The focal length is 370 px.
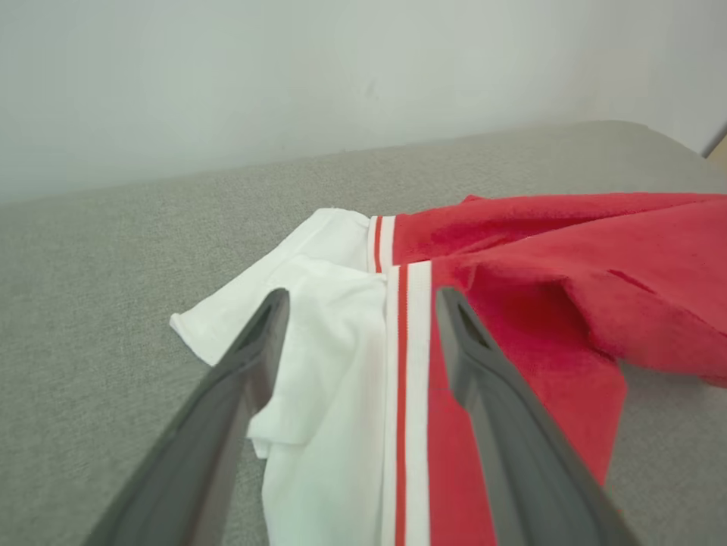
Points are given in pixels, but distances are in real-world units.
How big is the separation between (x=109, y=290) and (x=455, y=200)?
0.807 ft

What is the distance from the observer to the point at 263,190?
286 mm

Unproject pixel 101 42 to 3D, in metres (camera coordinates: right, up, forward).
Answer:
(-0.230, 0.203, 0.304)

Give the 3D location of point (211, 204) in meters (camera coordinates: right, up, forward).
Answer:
(-0.112, 0.051, 0.268)

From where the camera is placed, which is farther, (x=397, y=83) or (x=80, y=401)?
(x=397, y=83)

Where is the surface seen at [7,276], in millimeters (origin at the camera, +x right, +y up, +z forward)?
(-204, -2, 200)

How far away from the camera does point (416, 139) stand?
549mm

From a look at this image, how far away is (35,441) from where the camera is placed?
5.75 inches

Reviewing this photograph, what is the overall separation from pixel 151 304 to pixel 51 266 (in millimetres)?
73

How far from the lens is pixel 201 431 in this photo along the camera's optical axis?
0.065 meters

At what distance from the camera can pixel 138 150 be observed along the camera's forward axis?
38.0 cm

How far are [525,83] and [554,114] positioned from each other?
0.385 feet

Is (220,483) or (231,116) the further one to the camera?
(231,116)

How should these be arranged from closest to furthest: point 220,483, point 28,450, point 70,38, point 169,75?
point 220,483
point 28,450
point 70,38
point 169,75

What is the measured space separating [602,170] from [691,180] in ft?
0.389

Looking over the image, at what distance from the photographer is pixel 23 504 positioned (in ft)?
0.432

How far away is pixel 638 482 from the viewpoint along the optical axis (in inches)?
6.88

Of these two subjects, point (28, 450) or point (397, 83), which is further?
point (397, 83)

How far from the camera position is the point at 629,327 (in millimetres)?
146

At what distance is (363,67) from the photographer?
43.5 centimetres

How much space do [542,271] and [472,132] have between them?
20.21 inches

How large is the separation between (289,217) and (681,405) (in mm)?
262

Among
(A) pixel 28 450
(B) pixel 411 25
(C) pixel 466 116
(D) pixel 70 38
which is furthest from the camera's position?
(C) pixel 466 116
